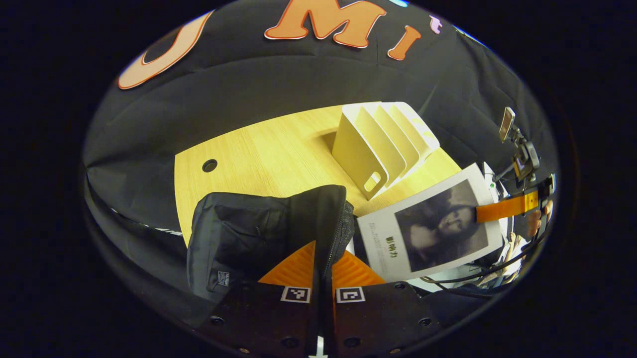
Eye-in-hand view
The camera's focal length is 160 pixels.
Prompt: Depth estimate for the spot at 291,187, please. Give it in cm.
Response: 44.9 centimeters

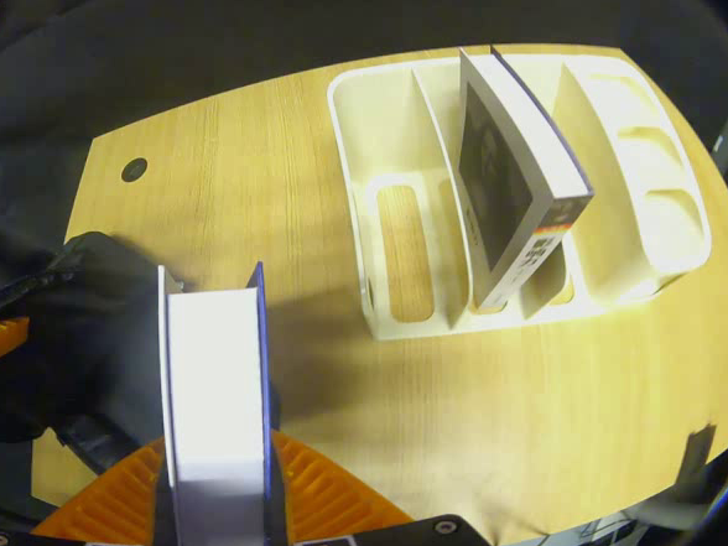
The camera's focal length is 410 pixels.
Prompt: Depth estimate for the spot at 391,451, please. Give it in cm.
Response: 38.7 centimeters

